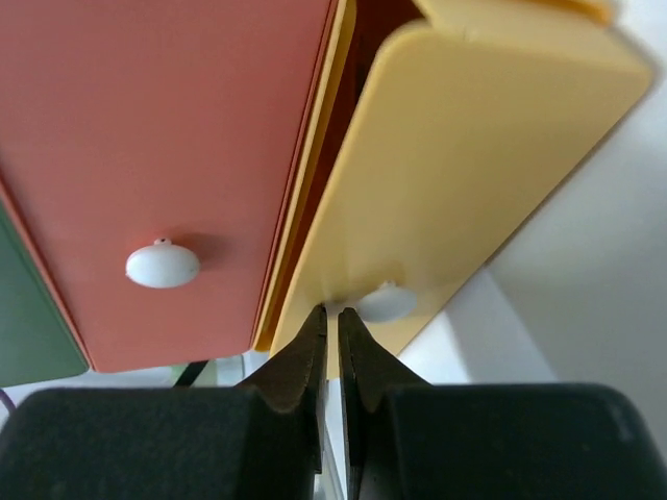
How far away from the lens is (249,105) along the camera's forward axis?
94mm

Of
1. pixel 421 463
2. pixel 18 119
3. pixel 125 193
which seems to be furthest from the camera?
pixel 125 193

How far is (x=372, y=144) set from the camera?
3.31 inches

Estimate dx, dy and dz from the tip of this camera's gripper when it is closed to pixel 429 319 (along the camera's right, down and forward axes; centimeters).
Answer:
(4.3, 0.7, 3.6)

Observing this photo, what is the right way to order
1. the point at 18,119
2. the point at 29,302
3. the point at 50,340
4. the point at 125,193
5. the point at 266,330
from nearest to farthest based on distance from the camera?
the point at 18,119 → the point at 125,193 → the point at 29,302 → the point at 50,340 → the point at 266,330

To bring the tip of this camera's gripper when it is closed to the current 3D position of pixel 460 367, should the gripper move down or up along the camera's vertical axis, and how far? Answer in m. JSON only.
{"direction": "down", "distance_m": 0.025}

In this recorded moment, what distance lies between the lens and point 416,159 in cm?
9.0

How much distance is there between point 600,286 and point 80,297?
160 mm

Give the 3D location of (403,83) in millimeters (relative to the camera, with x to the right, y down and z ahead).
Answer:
(11, -31, 73)

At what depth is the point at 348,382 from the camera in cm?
8.2

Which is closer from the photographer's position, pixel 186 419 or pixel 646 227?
pixel 186 419

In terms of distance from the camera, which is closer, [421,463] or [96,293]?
[421,463]

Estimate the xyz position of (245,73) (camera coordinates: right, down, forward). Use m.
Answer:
(-0.021, -0.039, 0.087)

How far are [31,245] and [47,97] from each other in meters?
0.050

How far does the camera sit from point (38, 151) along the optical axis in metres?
0.090

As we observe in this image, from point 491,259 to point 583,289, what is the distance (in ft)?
0.123

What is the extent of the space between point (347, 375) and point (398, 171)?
46 millimetres

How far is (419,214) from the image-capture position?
10.8 centimetres

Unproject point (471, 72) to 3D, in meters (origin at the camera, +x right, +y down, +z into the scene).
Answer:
(0.024, -0.033, 0.074)

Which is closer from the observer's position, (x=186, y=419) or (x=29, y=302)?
(x=186, y=419)

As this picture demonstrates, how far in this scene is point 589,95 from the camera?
0.085 m

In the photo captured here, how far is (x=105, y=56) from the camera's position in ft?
0.254

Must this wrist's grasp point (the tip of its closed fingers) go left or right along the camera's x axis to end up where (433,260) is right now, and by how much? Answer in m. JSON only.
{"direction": "right", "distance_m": 0.032}

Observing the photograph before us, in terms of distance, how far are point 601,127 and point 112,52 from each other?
106mm

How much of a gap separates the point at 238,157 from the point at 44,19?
4.6cm

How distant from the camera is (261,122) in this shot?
9.8 centimetres

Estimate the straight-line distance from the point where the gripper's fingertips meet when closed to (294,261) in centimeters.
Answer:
2.4
